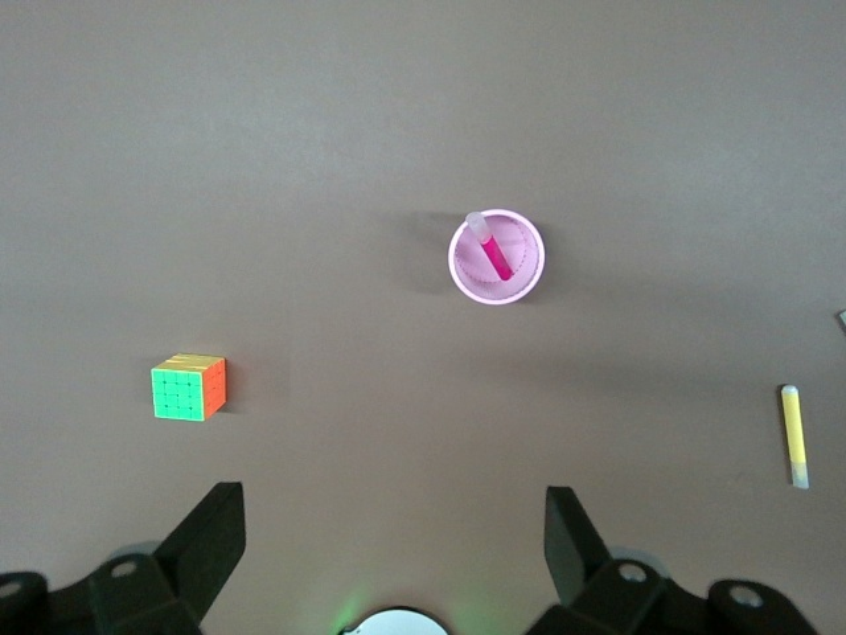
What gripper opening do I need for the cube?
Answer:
8.1 cm
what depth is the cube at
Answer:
57.0 cm
